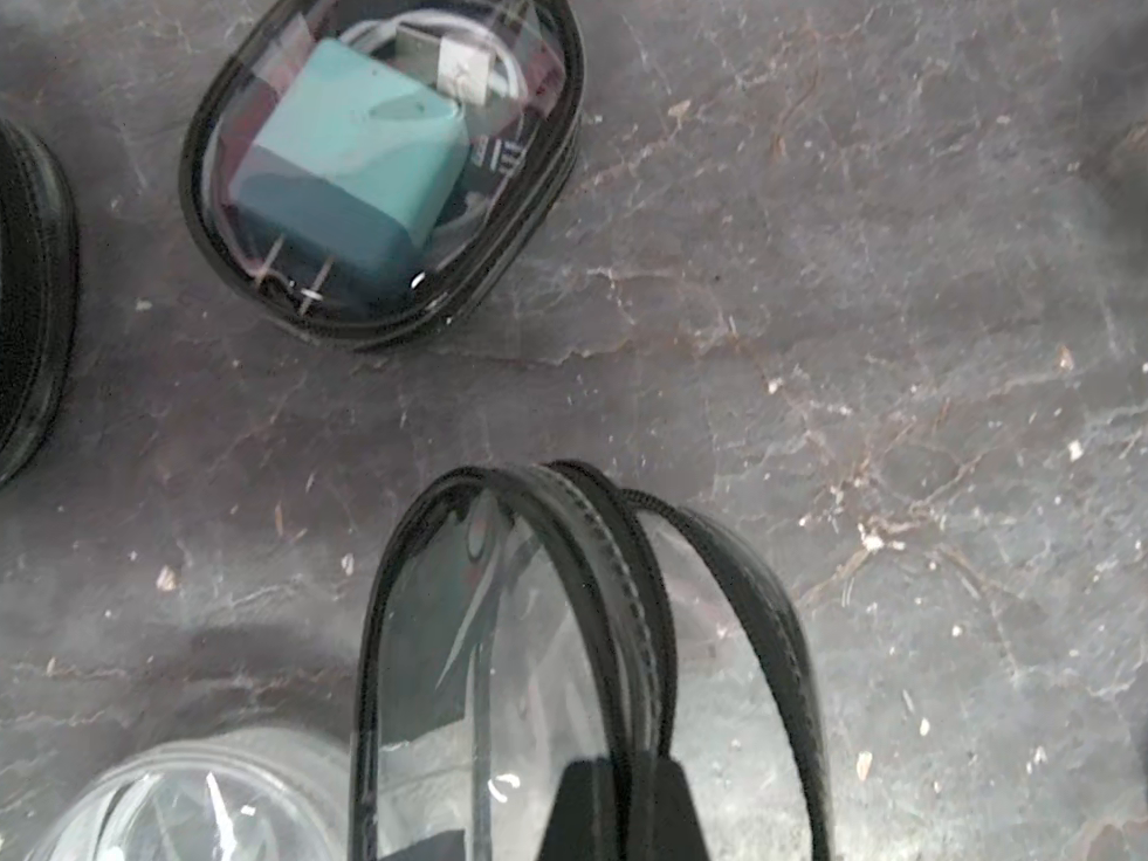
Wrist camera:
From the middle of the image, which direction, left or right, should a sideways sweep go so that it reaches the border having never met the packed teal adapter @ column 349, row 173?
right
Bucketing x into two bins where bin 0 is the left half, which does the packed teal adapter fall in, column 0 or column 1?
column 0
